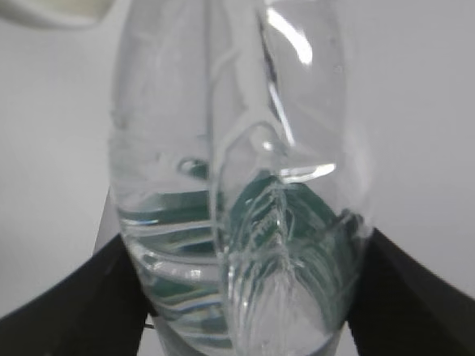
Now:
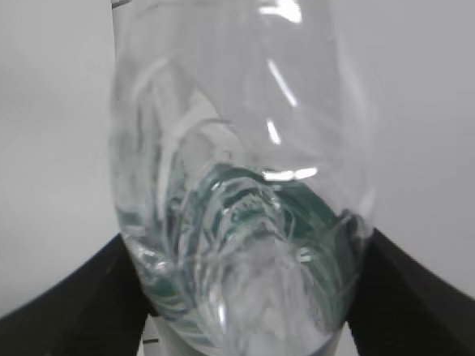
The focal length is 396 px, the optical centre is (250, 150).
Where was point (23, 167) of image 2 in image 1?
[27, 115]
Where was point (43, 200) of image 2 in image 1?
[34, 153]
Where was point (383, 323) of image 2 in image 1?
on the gripper
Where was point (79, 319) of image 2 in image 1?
on the gripper
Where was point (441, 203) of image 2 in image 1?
hidden
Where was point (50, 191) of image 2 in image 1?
[43, 146]
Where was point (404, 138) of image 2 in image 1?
[397, 200]
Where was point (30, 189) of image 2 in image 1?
[26, 138]
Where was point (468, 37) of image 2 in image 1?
out of view
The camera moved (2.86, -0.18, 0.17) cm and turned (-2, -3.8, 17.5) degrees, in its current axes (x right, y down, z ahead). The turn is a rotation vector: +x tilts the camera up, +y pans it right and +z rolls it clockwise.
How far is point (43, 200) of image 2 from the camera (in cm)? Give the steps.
Match in image 1: (34, 153)
Lens distortion: small
Without the rotation = (34, 153) rotated by (2, 3.8, -17.5) degrees = (75, 198)
Shift in x = 75 - 43 = 32 px
Pixels from centre = 75 - 250 = -175 px
Depth = (focal length × move right - pixels from centre × move ahead) / shift = (396 × 2.86 - (-175) × 0.17) / 32 = (1132.56 - (-29.75)) / 32 = 1162.31 / 32 = 36.3 cm
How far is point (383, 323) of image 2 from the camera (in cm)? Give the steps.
Match in image 1: it moves with the camera, so can't triangulate
Depth ≈ 8.6 cm
